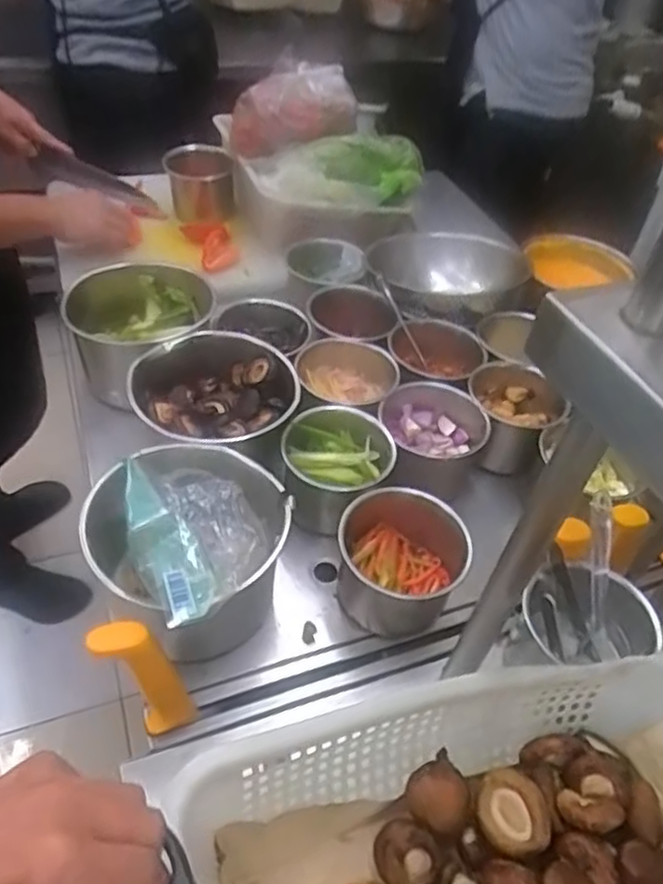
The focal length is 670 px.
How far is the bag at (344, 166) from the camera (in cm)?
106.4
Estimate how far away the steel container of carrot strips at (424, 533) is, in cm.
65.3
